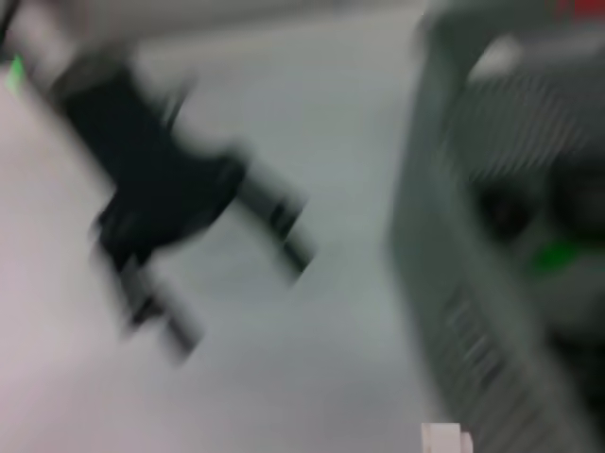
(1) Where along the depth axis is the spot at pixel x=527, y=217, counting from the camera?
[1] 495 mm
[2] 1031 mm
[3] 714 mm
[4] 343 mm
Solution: 1
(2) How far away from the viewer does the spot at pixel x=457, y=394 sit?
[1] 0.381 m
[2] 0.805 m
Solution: 1
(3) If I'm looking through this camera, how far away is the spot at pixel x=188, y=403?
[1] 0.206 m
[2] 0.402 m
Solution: 2
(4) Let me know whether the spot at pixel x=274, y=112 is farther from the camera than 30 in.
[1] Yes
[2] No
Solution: 2
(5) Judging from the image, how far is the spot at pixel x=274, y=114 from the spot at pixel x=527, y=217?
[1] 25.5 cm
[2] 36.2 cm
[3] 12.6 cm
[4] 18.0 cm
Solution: 1
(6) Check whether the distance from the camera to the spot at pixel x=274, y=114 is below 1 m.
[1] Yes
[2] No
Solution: 1
